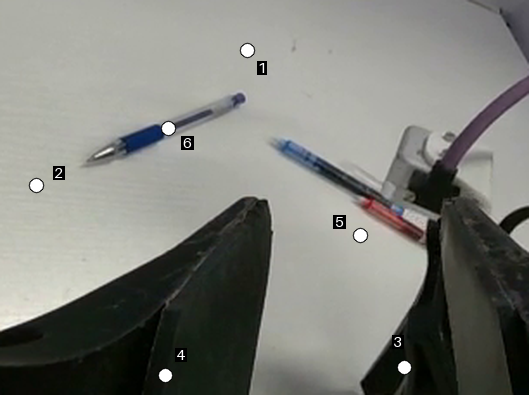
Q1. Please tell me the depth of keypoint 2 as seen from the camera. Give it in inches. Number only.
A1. 14.5

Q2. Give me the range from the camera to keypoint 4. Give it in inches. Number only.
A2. 3.3

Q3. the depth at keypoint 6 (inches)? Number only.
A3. 17.0

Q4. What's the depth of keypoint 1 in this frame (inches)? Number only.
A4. 20.8

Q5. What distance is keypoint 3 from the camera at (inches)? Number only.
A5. 15.1

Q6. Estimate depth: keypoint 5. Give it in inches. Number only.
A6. 19.2

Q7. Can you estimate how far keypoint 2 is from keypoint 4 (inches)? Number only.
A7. 11.9

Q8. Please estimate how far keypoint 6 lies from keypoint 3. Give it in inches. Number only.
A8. 7.9

